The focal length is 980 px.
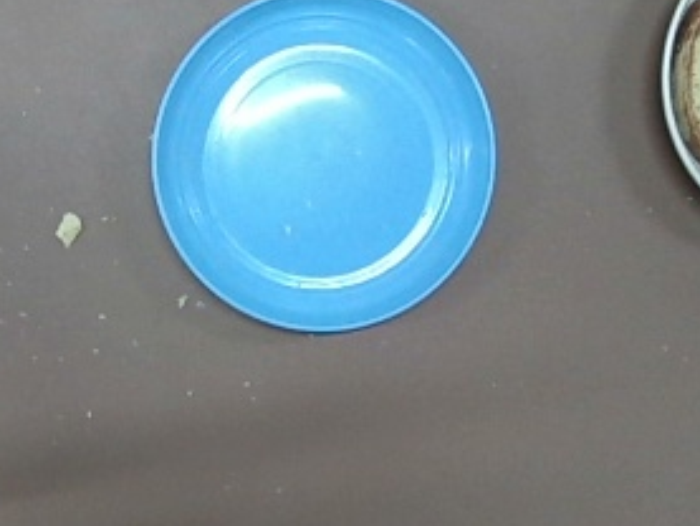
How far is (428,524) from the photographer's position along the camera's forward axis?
62.2cm

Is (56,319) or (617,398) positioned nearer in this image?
(56,319)

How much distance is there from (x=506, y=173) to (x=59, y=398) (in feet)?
0.997

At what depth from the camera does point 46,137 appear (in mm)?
567

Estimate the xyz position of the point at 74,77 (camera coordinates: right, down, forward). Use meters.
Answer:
(-0.164, -0.111, 0.567)

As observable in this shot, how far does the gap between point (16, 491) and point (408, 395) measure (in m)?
0.248

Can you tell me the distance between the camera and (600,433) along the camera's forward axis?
63.5 centimetres

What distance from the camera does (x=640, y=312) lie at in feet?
2.080

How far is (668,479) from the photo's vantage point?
64.4 cm

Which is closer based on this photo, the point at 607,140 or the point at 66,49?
the point at 66,49

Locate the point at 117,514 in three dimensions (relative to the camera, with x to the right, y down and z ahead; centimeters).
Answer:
(-14.3, 15.5, 58.9)

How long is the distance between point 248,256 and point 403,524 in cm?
19.3

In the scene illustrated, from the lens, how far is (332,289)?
0.592 metres

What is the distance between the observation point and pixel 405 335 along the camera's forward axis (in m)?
0.611

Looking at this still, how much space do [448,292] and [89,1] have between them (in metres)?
0.278

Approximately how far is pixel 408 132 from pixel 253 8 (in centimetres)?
11.6

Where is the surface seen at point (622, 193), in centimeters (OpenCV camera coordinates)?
(16.2, -4.2, 62.7)

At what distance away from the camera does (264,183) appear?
58.2cm

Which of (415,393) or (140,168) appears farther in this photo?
(415,393)

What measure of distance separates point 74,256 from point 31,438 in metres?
0.115

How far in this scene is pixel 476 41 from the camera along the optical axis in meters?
0.606
